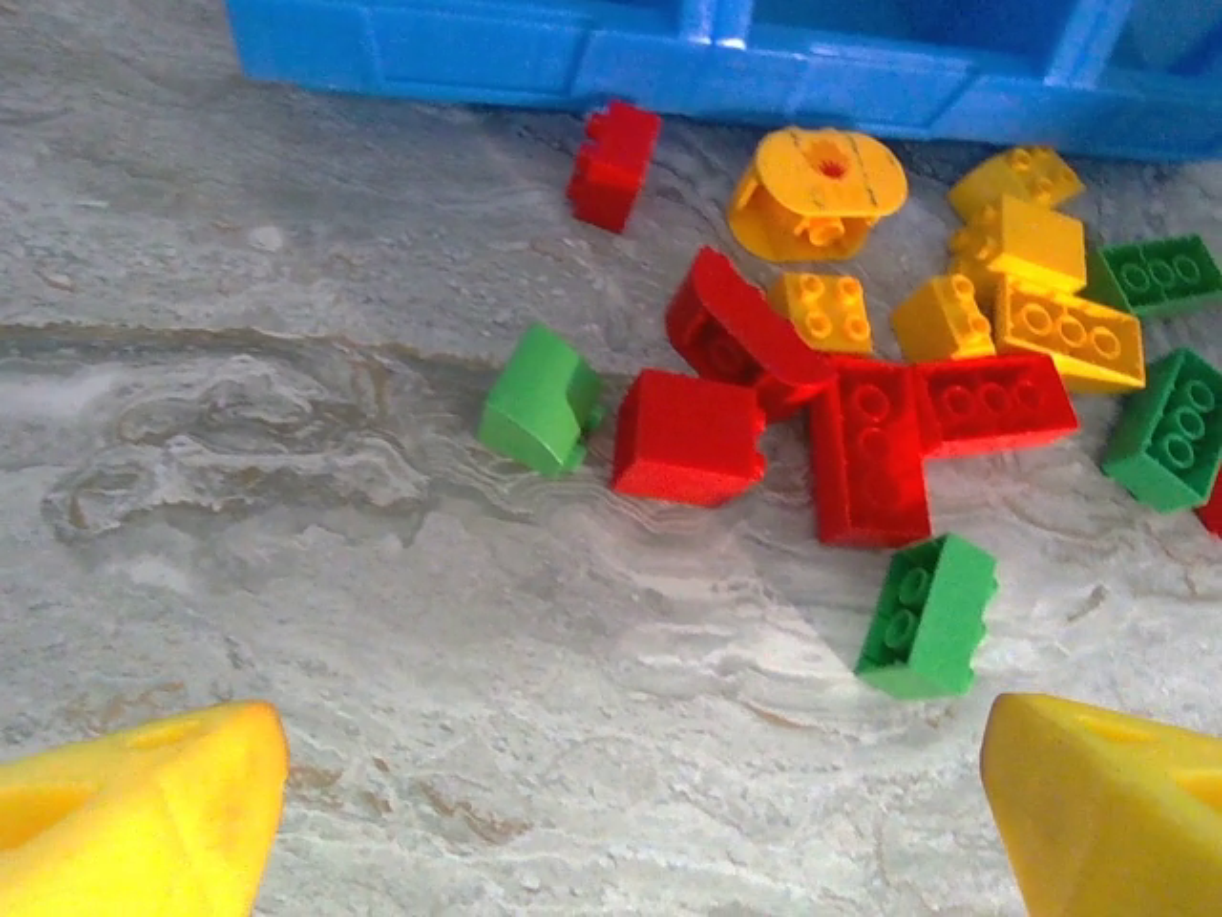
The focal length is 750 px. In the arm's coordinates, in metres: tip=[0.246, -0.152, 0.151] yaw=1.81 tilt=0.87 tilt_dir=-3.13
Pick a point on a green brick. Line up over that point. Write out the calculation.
Green brick: pixel (1165, 447)
Going straight down, the gripper lands at: (508, 757)
Error right in the image ≈ 0.244 m
Error up in the image ≈ 0.111 m
Image right, in the arm's axes = (cos(yaw), sin(yaw)) = (cos(1.81), sin(1.81)) = (-0.237, 0.972)
Image up, in the arm's axes = (-sin(yaw), cos(yaw)) = (-0.972, -0.237)
Move = error right × image right + error up × image up = 0.244 × (-0.237, 0.972) + 0.111 × (-0.972, -0.237) = (-0.166, 0.211) m
New position = tip + move = (0.246, -0.152) + (-0.166, 0.211) = (0.080, 0.059) m
Length of the move = √((-0.166)² + 0.211²) = 0.268 m
Already lined up (within 0.02 m)? 0.268 ≥ 0.02, so no
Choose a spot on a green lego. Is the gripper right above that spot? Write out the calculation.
Green lego: pixel (927, 629)
Going straight down, the gripper lands at: (508, 757)
Error right in the image ≈ 0.121 m
Error up in the image ≈ 0.035 m
Image right, in the arm's axes = (cos(yaw), sin(yaw)) = (cos(1.81), sin(1.81)) = (-0.237, 0.972)
Image up, in the arm's axes = (-sin(yaw), cos(yaw)) = (-0.972, -0.237)
Move = error right × image right + error up × image up = 0.121 × (-0.237, 0.972) + 0.035 × (-0.972, -0.237) = (-0.063, 0.109) m
New position = tip + move = (0.246, -0.152) + (-0.063, 0.109) = (0.183, -0.043) m
Length of the move = √((-0.063)² + 0.109²) = 0.126 m
Lined up (within 0.02 m)? 0.126 ≥ 0.02, so no
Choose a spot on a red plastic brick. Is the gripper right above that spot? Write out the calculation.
Red plastic brick: pixel (690, 430)
Going straight down, the gripper lands at: (508, 757)
Error right in the image ≈ 0.046 m
Error up in the image ≈ 0.093 m
Image right, in the arm's axes = (cos(yaw), sin(yaw)) = (cos(1.81), sin(1.81)) = (-0.237, 0.972)
Image up, in the arm's axes = (-sin(yaw), cos(yaw)) = (-0.972, -0.237)
Move = error right × image right + error up × image up = 0.046 × (-0.237, 0.972) + 0.093 × (-0.972, -0.237) = (-0.101, 0.023) m
New position = tip + move = (0.246, -0.152) + (-0.101, 0.023) = (0.145, -0.129) m
Length of the move = √((-0.101)² + 0.023²) = 0.104 m
Lined up (within 0.02 m)? 0.104 ≥ 0.02, so no
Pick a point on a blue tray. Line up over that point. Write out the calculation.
Blue tray: pixel (1104, 77)
Going straight down, the gripper lands at: (508, 757)
Error right in the image ≈ 0.217 m
Error up in the image ≈ 0.254 m
Image right, in the arm's axes = (cos(yaw), sin(yaw)) = (cos(1.81), sin(1.81)) = (-0.237, 0.972)
Image up, in the arm's axes = (-sin(yaw), cos(yaw)) = (-0.972, -0.237)
Move = error right × image right + error up × image up = 0.217 × (-0.237, 0.972) + 0.254 × (-0.972, -0.237) = (-0.298, 0.151) m
New position = tip + move = (0.246, -0.152) + (-0.298, 0.151) = (-0.052, -0.001) m
Length of the move = √((-0.298)² + 0.151²) = 0.334 m
Already lined up (within 0.02 m)? 0.334 ≥ 0.02, so no
